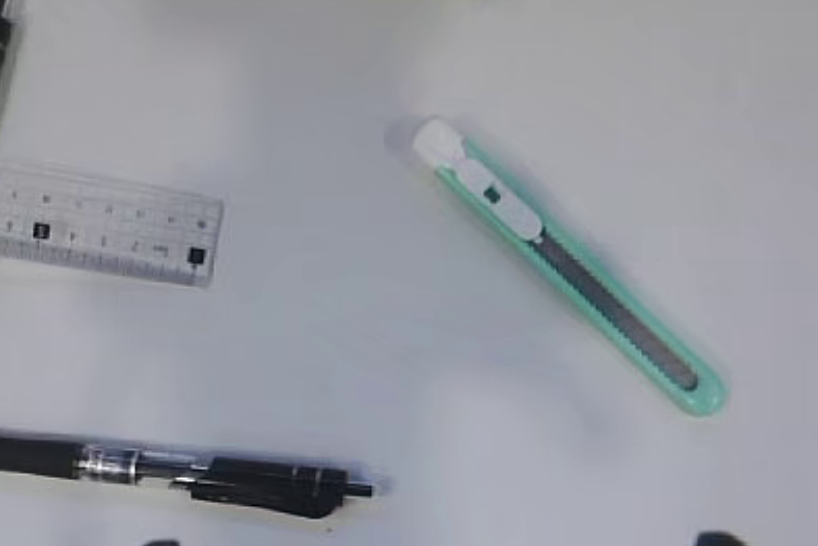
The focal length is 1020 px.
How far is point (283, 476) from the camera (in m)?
0.32
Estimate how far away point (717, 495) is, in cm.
32.1
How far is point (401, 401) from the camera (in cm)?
32.9
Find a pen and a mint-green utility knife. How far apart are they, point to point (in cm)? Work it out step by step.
Pen: at (302, 490), depth ≈ 31.8 cm
Mint-green utility knife: at (459, 162), depth ≈ 32.1 cm
Offset in the image plane ≈ 11.4 cm
Depth offset = 32.1 - 31.8 = 0.3 cm
Distance = √(offset in the image plane² + depth offset²) = √(11.4² + 0.3²) = 11.4 cm
